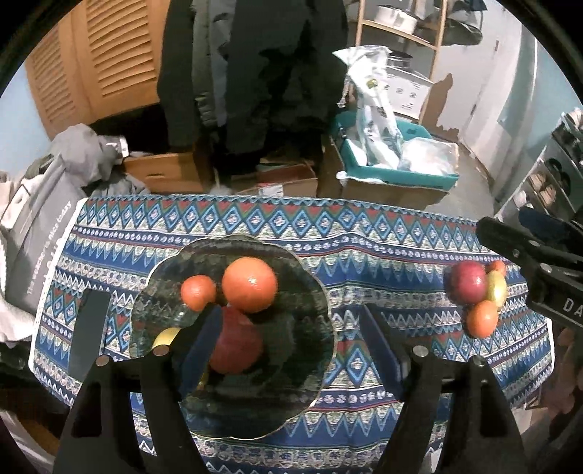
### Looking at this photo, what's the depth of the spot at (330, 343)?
21.1 cm.

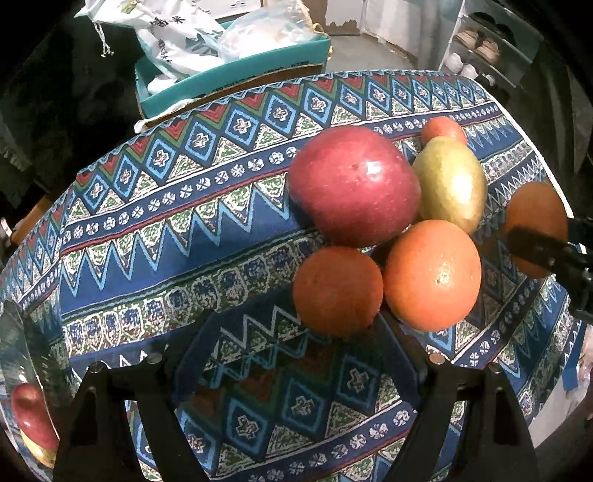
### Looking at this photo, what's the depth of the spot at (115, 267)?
12.4 cm.

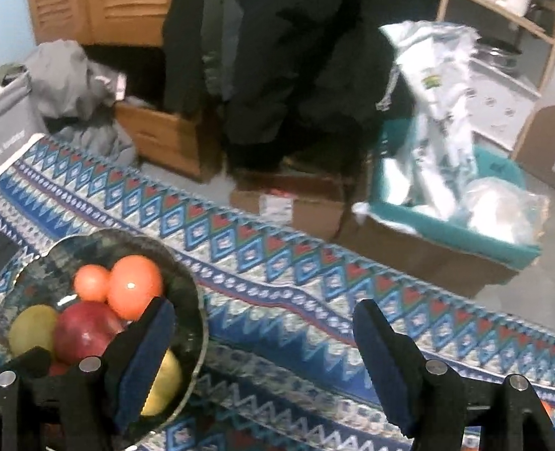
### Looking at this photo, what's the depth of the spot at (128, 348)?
7.8 cm.

